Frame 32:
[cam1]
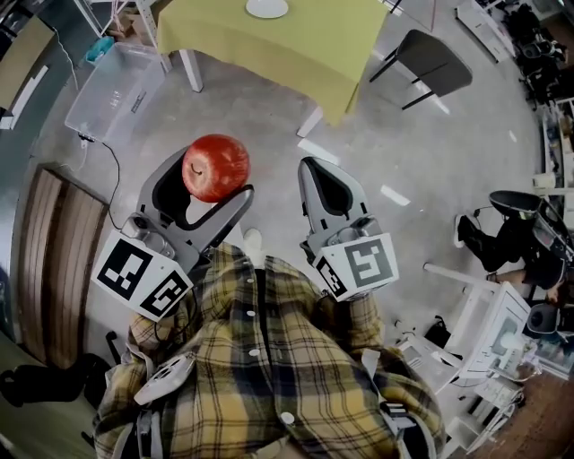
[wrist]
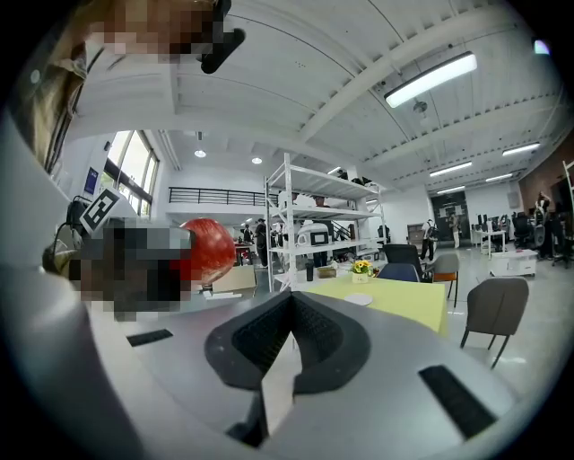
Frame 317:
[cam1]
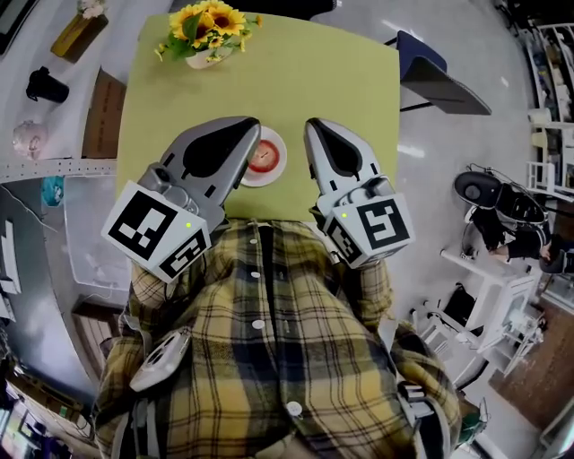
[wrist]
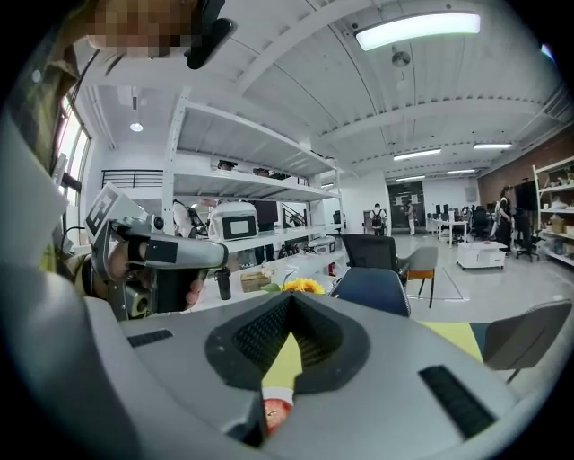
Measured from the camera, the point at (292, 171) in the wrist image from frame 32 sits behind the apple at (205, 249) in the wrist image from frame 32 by 124 cm.
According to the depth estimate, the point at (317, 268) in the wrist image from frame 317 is 136 cm from the camera.
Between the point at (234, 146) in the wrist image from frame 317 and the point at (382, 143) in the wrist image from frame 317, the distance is 351 cm.
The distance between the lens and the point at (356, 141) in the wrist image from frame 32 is 225 cm.
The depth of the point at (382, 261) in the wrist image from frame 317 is 95 cm.
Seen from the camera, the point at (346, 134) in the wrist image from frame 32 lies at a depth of 210 cm.
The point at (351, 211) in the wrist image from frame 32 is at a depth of 172 cm.
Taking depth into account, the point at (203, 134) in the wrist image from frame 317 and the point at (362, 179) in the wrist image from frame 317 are 565 cm apart.
